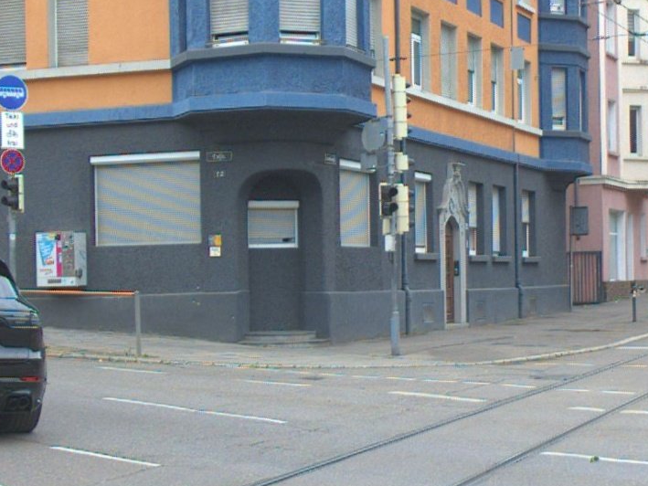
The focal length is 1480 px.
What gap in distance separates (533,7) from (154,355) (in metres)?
21.5

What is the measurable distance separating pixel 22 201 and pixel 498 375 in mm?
9287

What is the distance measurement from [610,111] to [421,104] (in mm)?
20125

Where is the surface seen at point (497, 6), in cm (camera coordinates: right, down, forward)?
(467, -606, 3961)

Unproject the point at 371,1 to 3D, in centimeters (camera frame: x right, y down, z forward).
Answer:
(104, -499, 3210)

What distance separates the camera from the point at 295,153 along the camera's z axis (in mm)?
28247

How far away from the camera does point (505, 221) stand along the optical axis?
39998mm

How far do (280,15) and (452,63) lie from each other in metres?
10.1

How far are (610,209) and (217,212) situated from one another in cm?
2551

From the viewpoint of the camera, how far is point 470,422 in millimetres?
15266

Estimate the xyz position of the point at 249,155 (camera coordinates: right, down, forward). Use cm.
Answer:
(-141, -158, 2831)

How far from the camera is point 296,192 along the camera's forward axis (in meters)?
29.2

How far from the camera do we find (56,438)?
13.3m

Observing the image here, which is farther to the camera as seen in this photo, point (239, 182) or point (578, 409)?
point (239, 182)

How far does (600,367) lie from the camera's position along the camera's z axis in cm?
2306

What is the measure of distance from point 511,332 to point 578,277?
718 inches

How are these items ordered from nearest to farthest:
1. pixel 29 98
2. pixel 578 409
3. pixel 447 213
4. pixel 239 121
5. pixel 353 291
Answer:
pixel 578 409 < pixel 29 98 < pixel 239 121 < pixel 353 291 < pixel 447 213

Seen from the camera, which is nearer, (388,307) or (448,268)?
(388,307)

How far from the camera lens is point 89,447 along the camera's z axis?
1271cm

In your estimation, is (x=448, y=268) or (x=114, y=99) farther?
(x=448, y=268)

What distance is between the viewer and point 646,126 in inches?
2118

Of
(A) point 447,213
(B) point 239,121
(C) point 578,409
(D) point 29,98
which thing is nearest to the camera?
(C) point 578,409

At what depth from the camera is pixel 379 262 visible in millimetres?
31416
